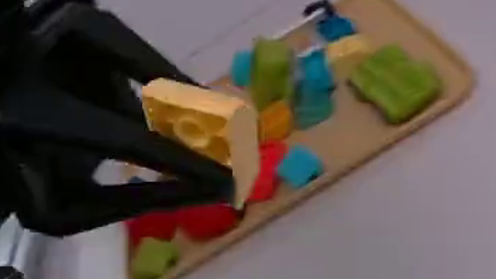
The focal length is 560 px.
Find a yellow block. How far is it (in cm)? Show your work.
Pixel: (214, 124)
Edge pixels: (160, 79), (258, 170)
Apparent span = √((258 - 160)² + (170 - 79)²) = 134 px
Physical span ≈ 4.6 cm
Distance from the camera = focal length × physical span / apparent span = 560 × 4.6 / 134 = 19.2 cm
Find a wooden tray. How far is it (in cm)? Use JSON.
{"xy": [355, 134], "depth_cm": 52.4}
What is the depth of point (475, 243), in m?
0.386
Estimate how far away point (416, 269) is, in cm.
39.5
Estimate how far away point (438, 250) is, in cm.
39.6
